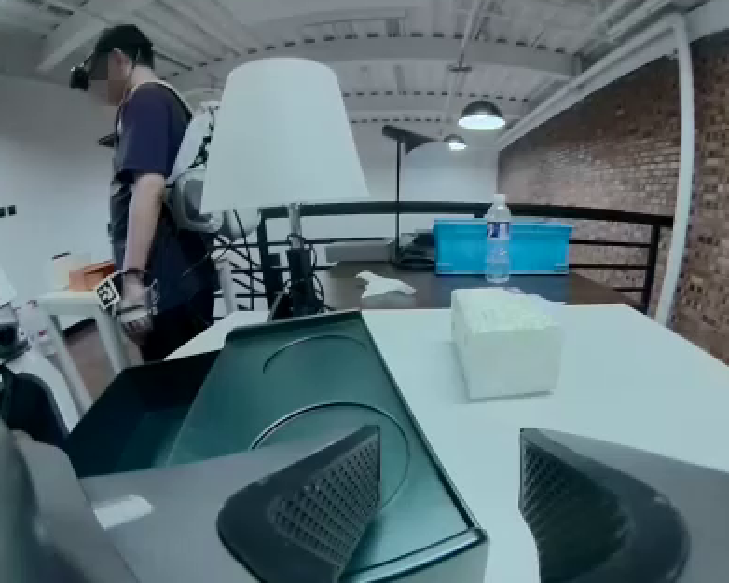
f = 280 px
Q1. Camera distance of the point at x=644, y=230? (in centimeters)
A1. 160.2 centimeters

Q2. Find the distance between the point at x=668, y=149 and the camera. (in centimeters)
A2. 125.6 centimeters

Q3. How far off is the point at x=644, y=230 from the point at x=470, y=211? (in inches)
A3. 67.8 inches

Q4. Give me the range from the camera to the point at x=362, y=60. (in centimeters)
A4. 284.4 centimeters

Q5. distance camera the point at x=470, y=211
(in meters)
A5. 1.507 meters

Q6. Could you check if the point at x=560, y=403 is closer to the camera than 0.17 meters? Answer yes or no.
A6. no

